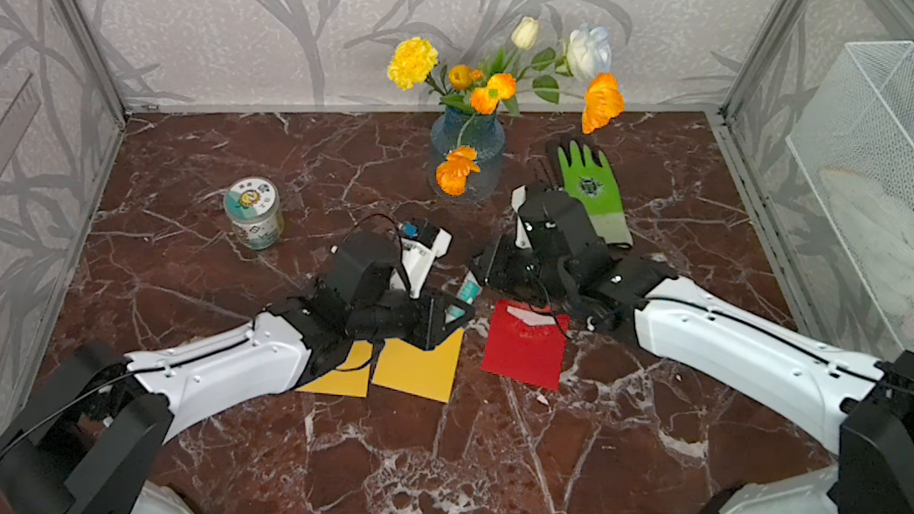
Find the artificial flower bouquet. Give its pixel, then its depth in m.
(585, 68), 0.832 m
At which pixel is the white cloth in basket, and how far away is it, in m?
(883, 239), 0.783 m
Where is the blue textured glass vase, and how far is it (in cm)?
(483, 133), 101.4 cm
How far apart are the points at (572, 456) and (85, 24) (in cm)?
100.9
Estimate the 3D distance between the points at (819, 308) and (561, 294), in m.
0.610
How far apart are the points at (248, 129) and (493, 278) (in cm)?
63.8
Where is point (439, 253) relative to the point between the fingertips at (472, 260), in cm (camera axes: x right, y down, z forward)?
-4.8, -2.1, -7.6
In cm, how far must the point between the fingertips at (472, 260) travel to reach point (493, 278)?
10.9
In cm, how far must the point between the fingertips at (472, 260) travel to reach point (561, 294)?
19.2
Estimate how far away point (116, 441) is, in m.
0.436
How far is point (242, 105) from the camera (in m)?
1.271
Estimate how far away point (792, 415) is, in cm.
48.9
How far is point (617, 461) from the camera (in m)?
0.833
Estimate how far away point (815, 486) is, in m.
0.531
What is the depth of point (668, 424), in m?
0.859
